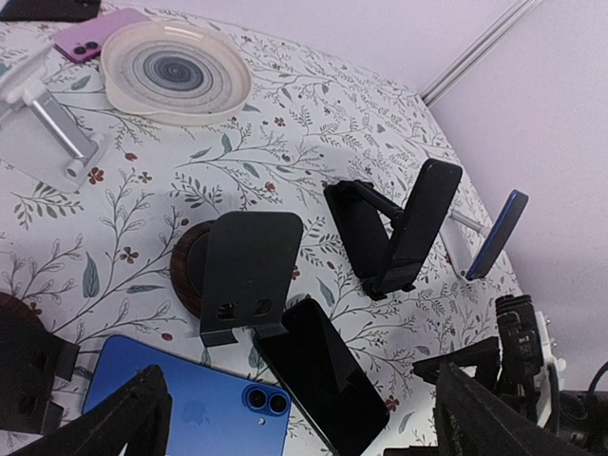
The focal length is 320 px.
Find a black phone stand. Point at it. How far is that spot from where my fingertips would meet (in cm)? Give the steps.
Where the fingertips would meet: at (301, 387), depth ≈ 9.4 cm
Black phone stand: at (248, 252), depth ≈ 21.0 cm
Ahead = object depth - fingertip depth = 21.0 - 9.4 = 11.6 cm
Right of the fingertips ≈ -3.5 cm
Down from the fingertips ≈ -3.3 cm
Straight-line distance = sqrt(ahead^2 + right^2 + down^2) = sqrt(11.6^2 + (-3.5)^2 + (-3.3)^2) = 12.6 cm
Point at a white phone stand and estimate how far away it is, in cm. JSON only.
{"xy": [43, 142], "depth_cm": 21.9}
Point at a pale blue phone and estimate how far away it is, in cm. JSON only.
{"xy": [224, 413], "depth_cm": 19.9}
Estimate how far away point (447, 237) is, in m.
0.471
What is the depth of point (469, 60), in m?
0.665
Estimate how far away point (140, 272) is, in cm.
22.5
